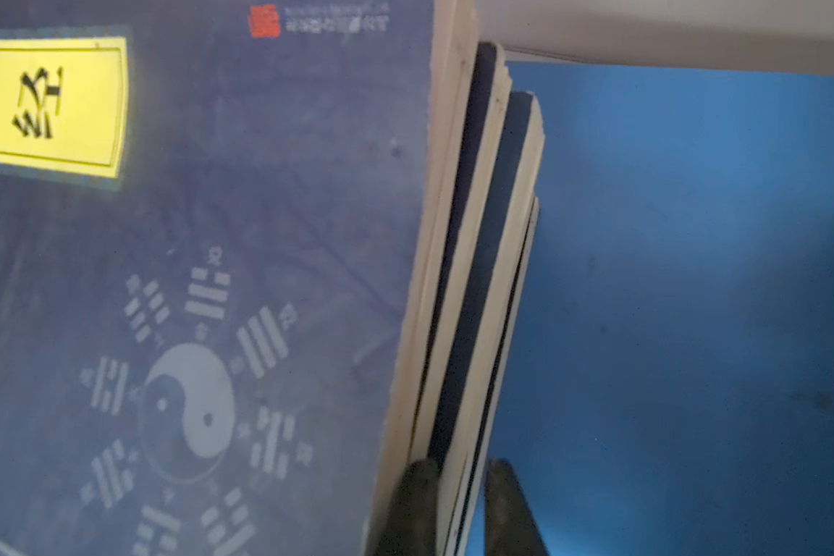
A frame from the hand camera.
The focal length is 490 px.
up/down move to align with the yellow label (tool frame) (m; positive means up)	+0.053
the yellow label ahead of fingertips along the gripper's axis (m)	0.067
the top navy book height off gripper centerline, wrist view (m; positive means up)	+0.038
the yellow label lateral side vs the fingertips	left
